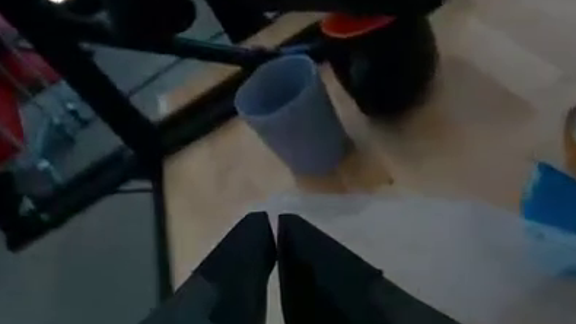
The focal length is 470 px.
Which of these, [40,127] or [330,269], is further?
[40,127]

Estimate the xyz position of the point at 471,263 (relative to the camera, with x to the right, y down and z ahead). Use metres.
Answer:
(0.133, 0.075, 0.370)

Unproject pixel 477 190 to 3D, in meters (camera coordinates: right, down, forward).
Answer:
(0.153, 0.023, 0.411)

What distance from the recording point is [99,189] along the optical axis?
0.635 meters

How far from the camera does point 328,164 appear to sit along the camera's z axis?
1.647 ft

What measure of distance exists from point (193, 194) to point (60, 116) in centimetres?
191.7

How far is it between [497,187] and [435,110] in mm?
118

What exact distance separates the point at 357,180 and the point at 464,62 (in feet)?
0.573

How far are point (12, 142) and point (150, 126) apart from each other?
149.5 cm

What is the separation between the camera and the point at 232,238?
88 millimetres

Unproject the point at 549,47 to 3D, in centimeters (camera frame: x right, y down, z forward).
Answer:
(24.6, -10.9, 48.3)

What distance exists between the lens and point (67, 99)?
7.339ft

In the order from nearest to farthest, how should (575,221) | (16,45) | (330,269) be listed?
(330,269) < (575,221) < (16,45)

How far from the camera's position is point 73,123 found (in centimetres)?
224.8

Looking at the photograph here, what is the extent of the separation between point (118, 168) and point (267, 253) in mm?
609

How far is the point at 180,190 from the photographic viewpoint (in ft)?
1.958

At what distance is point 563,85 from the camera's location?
44.6 centimetres

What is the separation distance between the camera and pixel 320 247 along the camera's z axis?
0.086 meters

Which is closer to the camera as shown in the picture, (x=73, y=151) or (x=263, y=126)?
(x=263, y=126)

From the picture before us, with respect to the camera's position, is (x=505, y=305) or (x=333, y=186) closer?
(x=505, y=305)

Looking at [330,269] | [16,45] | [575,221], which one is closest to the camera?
[330,269]

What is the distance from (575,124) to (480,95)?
0.116 meters

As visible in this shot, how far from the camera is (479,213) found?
39.6cm
